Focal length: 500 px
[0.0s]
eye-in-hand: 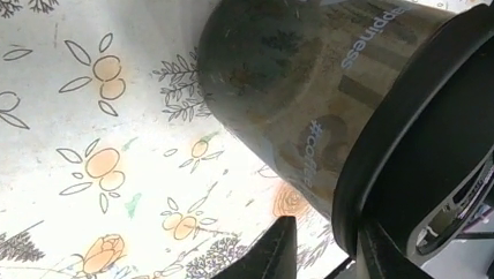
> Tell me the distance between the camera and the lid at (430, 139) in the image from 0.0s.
approximately 12.7 cm
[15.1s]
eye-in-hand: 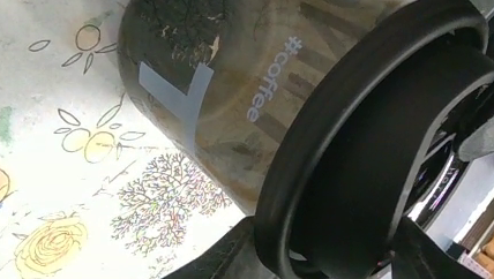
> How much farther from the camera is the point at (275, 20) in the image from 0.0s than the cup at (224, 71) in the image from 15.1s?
3.9 cm
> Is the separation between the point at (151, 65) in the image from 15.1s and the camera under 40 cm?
yes
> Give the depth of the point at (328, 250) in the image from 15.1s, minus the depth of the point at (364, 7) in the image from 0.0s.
-3.9 cm
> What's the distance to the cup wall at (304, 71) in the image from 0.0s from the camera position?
approximately 15.2 cm
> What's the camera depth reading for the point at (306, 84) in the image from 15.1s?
approximately 10.9 cm
